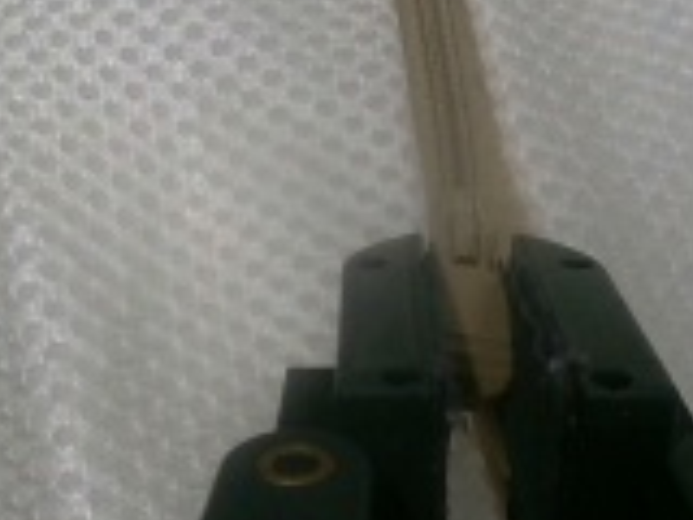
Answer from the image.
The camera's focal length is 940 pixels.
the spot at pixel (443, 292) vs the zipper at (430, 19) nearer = The spot at pixel (443, 292)
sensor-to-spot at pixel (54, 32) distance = 14.0 cm
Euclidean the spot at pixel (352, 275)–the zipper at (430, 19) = 5.1 cm
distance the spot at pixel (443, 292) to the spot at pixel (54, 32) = 7.5 cm
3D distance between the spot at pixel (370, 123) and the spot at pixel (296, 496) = 6.5 cm
